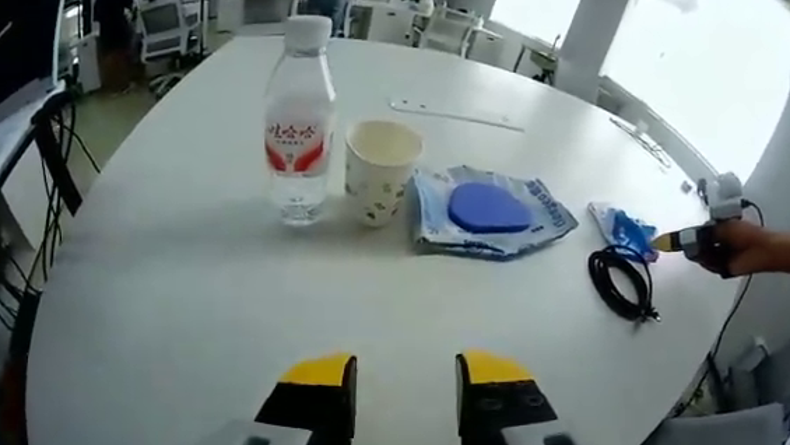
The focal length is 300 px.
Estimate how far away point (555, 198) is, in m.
0.405
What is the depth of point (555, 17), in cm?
264.5
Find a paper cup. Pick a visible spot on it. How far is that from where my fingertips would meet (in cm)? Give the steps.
Where the fingertips would meet: pixel (401, 340), depth ≈ 12.4 cm
Paper cup: pixel (385, 149), depth ≈ 26.8 cm
Ahead = object depth - fingertip depth = 26.8 - 12.4 = 14.4 cm
Right of the fingertips ≈ -1.8 cm
Down from the fingertips ≈ -12.2 cm
Distance = sqrt(ahead^2 + right^2 + down^2) = sqrt(14.4^2 + (-1.8)^2 + (-12.2)^2) = 19.0 cm
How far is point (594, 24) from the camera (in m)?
2.050
